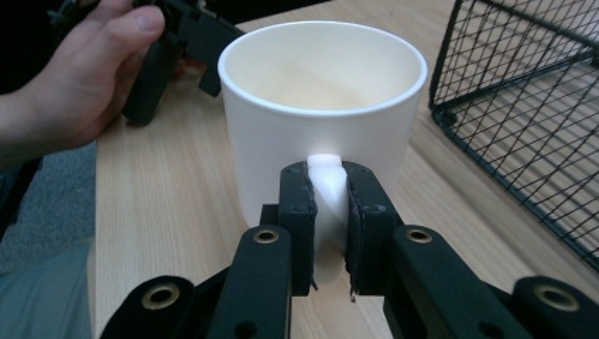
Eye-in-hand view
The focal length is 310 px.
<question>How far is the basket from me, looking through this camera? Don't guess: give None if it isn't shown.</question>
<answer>Roughly 25.3 centimeters</answer>
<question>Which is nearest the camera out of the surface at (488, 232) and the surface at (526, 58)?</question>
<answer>The surface at (488, 232)</answer>
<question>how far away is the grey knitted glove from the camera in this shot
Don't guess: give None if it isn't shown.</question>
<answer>None</answer>
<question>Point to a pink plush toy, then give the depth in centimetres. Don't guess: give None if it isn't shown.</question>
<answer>None</answer>
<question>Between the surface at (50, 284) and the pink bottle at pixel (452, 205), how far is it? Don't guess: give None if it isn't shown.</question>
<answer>None</answer>
